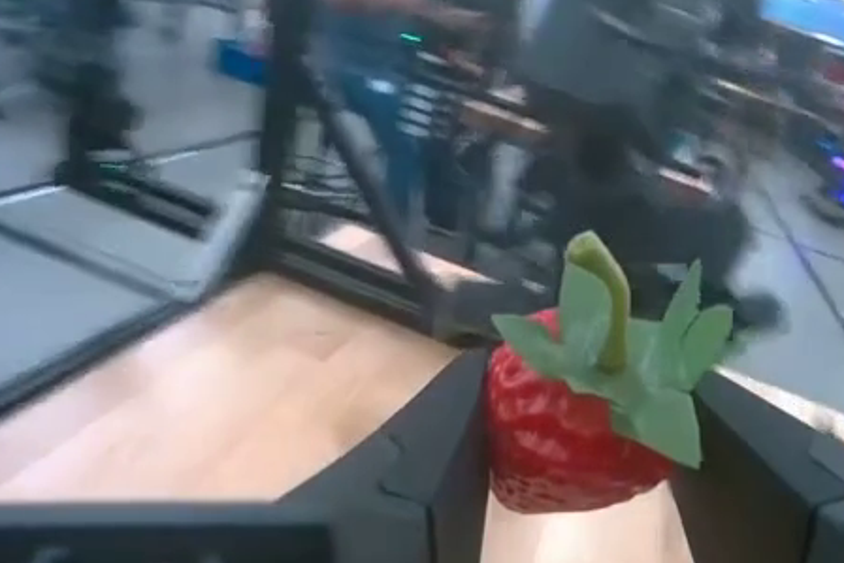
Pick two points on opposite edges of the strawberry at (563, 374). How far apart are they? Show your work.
Actual span ≈ 3.0 cm
Endpoints: (493, 358), (693, 404)
Span in the image = √((693 - 493)² + (404 - 358)²) = 205 px
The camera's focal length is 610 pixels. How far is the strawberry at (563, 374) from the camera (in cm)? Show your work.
Depth = focal length × actual span / span in the image = 610 × 3.0 / 205 = 8.9 cm
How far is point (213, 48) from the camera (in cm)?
371.5
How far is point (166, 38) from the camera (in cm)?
380.4
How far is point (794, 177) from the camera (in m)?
5.01
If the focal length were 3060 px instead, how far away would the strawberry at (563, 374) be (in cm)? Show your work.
Depth = focal length × actual span / span in the image = 3060 × 3.0 / 205 = 44.8 cm
